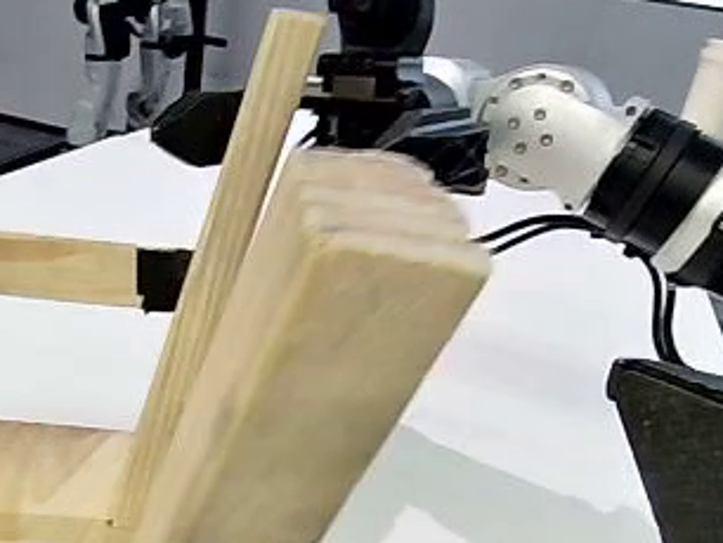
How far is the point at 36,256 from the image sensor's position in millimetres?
241

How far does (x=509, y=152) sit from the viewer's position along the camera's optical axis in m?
0.38

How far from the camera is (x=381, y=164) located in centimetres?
11.1

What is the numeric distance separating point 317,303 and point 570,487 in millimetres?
373

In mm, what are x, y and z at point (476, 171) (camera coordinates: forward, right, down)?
(363, 55, -49)

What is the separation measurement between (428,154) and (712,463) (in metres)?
0.27

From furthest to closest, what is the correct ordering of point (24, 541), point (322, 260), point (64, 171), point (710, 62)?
point (710, 62)
point (64, 171)
point (24, 541)
point (322, 260)

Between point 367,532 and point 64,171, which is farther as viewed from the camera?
point 64,171

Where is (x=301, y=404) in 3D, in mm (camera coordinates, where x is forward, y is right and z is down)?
(88, -8, 17)

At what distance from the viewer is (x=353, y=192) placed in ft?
0.30

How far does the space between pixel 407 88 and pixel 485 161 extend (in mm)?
75

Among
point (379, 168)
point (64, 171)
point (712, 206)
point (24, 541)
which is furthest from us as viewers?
point (64, 171)

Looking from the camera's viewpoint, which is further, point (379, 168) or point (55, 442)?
point (55, 442)

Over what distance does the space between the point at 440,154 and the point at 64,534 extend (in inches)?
9.10

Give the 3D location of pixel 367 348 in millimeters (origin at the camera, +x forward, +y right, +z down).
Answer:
(86, 1, 9)

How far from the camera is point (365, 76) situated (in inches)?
12.71

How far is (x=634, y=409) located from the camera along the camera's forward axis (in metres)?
0.09

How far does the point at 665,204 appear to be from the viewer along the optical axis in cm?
36.0

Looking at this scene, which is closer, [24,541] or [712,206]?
[24,541]

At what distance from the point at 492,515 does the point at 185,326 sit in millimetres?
226

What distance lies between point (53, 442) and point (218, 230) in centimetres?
16.1

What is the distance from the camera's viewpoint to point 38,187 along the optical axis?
0.69 meters

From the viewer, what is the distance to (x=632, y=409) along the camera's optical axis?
0.09 meters
